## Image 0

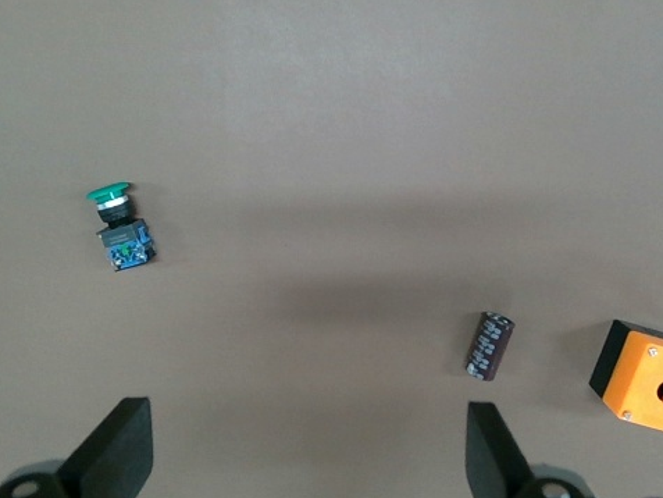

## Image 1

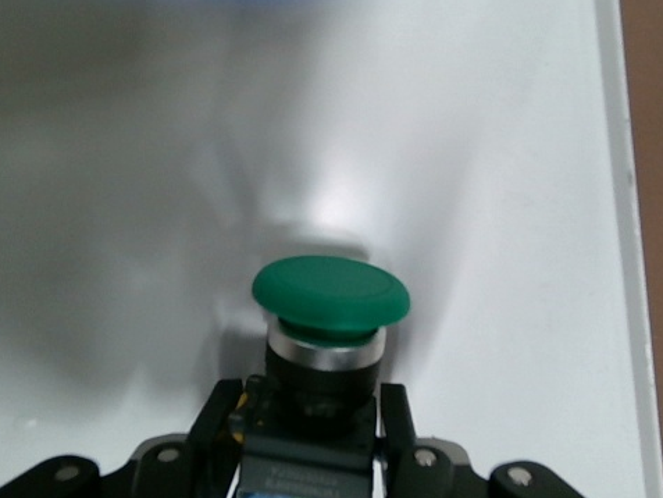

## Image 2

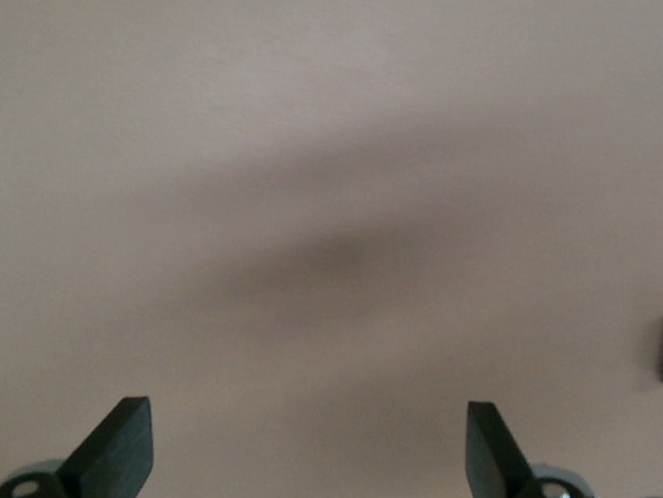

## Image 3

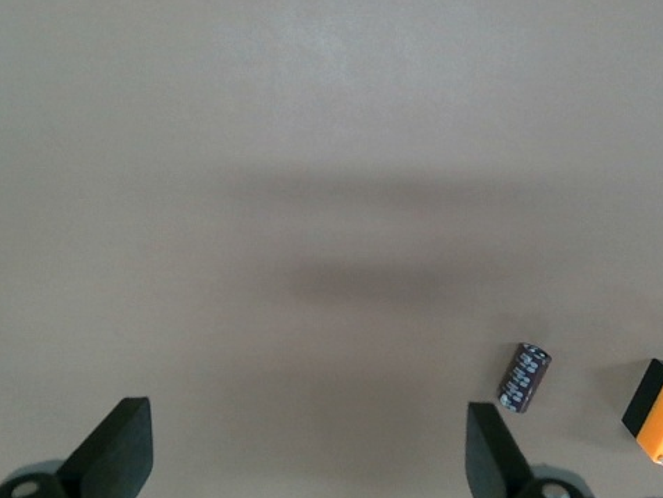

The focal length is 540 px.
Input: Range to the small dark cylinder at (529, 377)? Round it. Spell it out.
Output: fifty-one centimetres
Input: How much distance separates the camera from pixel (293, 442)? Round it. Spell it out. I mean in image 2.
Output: forty-nine centimetres
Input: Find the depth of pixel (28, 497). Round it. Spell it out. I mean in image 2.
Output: eleven centimetres
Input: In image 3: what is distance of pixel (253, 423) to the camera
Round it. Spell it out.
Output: fifty-eight centimetres
